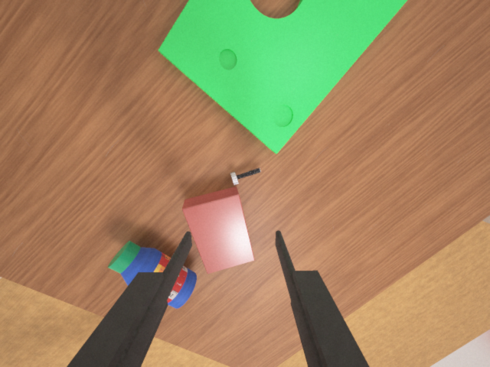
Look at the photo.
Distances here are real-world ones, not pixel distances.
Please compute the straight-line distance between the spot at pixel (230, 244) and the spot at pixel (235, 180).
8 cm
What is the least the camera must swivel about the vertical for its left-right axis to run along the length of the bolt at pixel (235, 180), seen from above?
16°
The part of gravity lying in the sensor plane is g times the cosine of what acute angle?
67°
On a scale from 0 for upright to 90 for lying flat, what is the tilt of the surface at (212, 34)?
90°
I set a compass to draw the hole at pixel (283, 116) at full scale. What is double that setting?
2 cm
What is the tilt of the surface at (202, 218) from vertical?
90°
